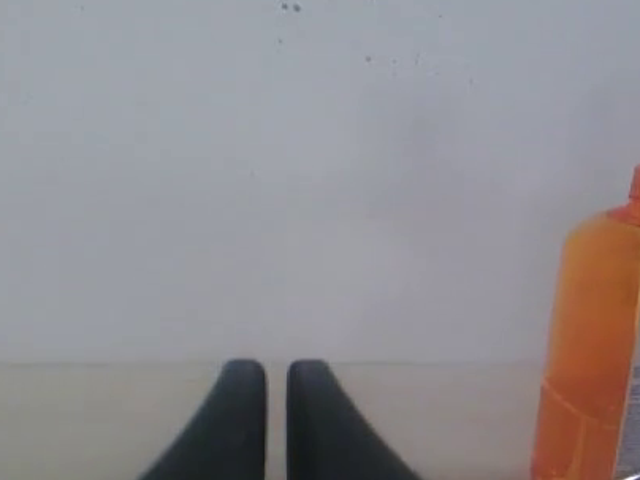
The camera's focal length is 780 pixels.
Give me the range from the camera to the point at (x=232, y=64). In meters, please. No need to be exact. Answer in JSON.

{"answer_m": 0.63}

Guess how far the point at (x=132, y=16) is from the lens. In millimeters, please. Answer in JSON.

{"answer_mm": 615}

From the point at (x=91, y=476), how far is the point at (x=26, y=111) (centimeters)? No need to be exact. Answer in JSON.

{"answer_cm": 29}

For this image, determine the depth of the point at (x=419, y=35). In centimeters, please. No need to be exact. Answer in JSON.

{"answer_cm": 64}

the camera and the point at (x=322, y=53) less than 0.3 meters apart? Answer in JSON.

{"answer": false}

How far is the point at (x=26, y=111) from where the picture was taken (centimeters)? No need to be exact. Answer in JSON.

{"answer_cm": 63}

